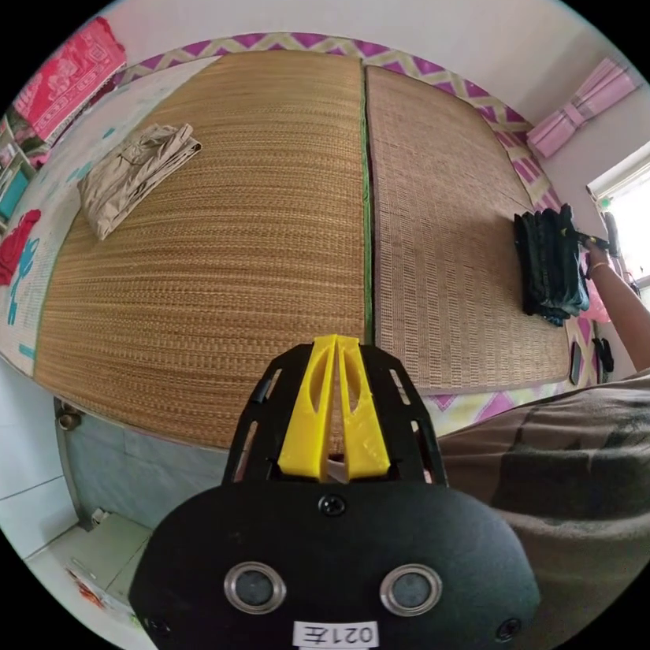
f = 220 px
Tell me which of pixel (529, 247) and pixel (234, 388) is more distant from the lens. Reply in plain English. Pixel (529, 247) lies farther out.
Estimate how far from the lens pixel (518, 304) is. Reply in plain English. Around 23.2 inches.
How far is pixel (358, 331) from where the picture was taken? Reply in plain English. About 18.7 inches.
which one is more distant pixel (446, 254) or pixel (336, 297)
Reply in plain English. Pixel (446, 254) is the more distant one.
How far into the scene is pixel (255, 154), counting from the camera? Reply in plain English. That's 20.9 inches.
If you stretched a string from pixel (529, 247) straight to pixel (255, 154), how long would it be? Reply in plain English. Just about 38.6 inches.
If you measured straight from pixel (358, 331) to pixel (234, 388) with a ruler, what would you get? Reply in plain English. Estimated: 11.1 inches.
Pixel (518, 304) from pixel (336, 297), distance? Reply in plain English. That's roughly 25.8 inches.
